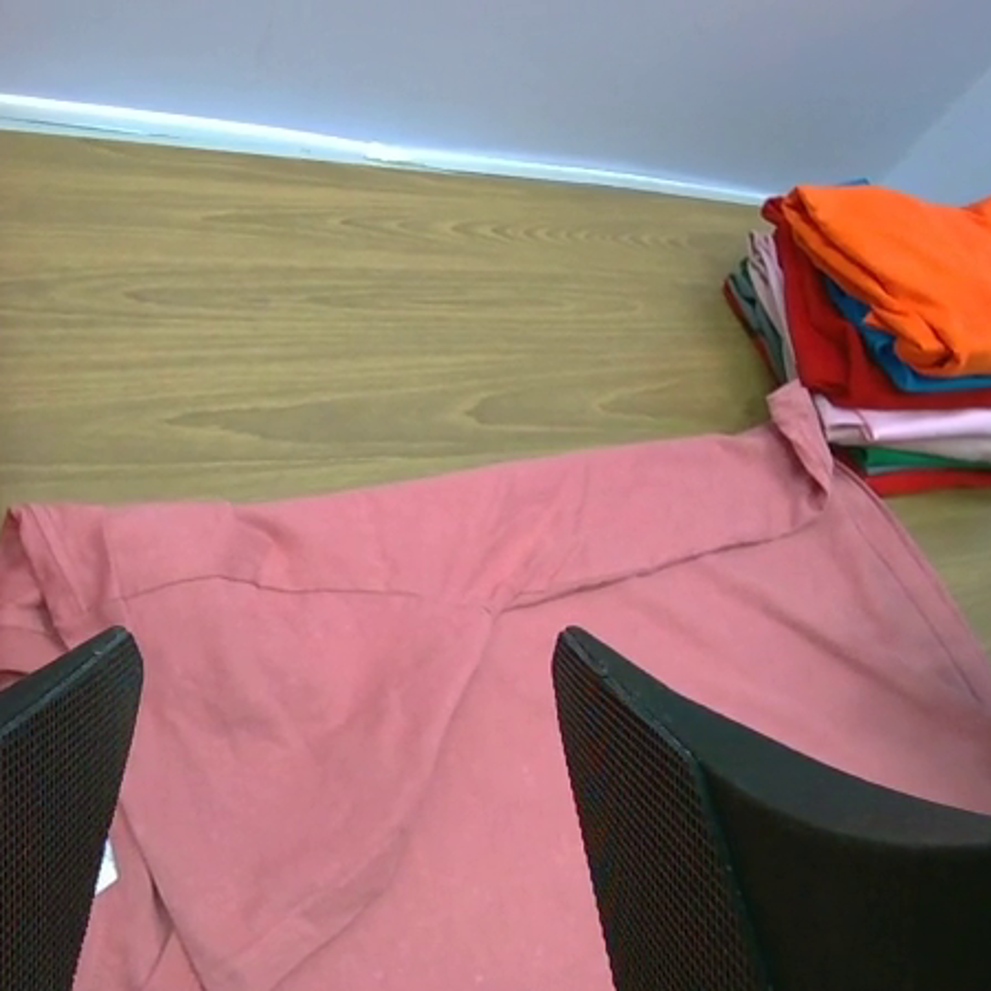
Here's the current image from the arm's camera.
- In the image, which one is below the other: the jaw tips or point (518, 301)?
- The jaw tips
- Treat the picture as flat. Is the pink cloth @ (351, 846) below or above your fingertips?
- Below
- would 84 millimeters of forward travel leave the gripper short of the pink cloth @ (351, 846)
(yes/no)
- No
